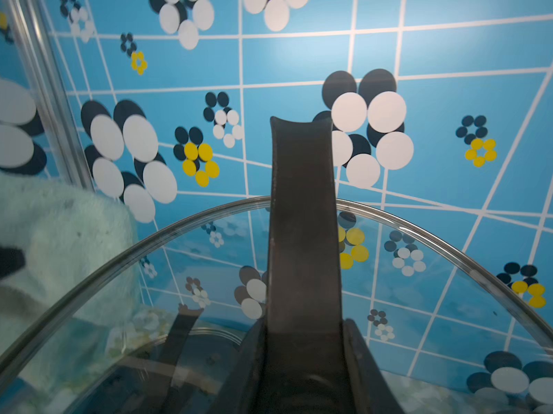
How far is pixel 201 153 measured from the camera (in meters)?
0.486

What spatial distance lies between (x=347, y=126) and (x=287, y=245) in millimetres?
322

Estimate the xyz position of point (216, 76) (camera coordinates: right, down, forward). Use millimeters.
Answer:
(-108, -222, 426)

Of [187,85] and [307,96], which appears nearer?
[307,96]

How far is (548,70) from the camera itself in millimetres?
257

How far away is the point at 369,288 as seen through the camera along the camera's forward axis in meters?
0.449

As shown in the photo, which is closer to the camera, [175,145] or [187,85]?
[187,85]

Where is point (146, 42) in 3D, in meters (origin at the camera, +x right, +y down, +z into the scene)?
(-0.245, -0.291, 0.453)

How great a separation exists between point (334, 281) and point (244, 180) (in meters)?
0.396

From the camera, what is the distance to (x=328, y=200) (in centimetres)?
10.1

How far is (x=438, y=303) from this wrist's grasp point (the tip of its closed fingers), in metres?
0.441

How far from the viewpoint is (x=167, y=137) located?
0.504 meters

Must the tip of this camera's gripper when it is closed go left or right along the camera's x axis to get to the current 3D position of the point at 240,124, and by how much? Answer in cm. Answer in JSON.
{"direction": "left", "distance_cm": 7.3}

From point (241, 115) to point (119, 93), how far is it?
0.285m

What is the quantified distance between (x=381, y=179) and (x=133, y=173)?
1.788 feet

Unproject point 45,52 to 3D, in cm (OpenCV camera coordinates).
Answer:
(-48.7, -30.5, 52.4)

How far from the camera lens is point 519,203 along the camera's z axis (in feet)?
1.019

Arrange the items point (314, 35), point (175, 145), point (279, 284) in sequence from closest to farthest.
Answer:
point (279, 284), point (314, 35), point (175, 145)

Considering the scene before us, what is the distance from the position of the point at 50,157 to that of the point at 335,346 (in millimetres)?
762

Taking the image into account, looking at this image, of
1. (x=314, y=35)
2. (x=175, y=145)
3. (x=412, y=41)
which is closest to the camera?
(x=412, y=41)

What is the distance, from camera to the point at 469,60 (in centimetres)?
28.3

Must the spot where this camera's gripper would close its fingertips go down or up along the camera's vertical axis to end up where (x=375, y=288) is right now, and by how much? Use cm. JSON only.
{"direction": "down", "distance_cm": 10.1}

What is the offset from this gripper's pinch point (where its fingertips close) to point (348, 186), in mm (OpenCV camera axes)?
(120, -82, 300)

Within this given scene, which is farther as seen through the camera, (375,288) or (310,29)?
(375,288)

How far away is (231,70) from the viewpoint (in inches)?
16.23

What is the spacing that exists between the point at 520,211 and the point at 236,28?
51.7cm

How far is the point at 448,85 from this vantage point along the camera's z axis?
11.80 inches
